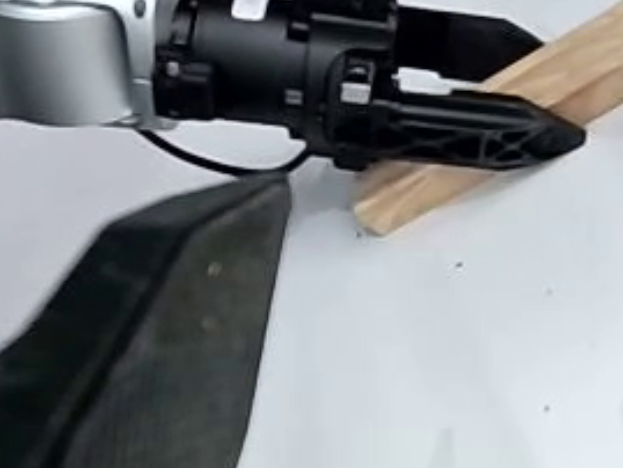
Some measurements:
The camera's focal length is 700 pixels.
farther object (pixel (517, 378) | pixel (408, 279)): Pixel (408, 279).
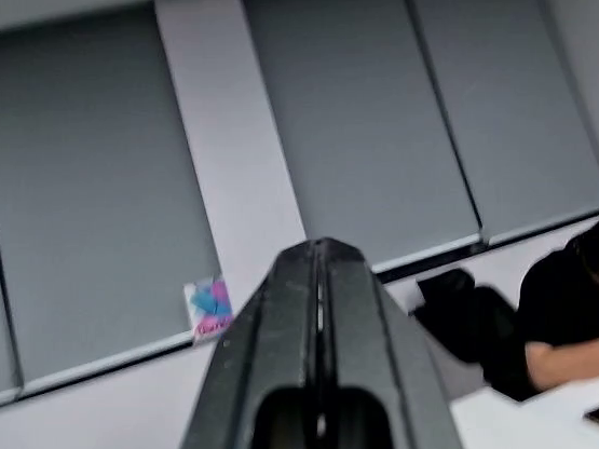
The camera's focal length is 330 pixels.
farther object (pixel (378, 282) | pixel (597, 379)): Pixel (597, 379).
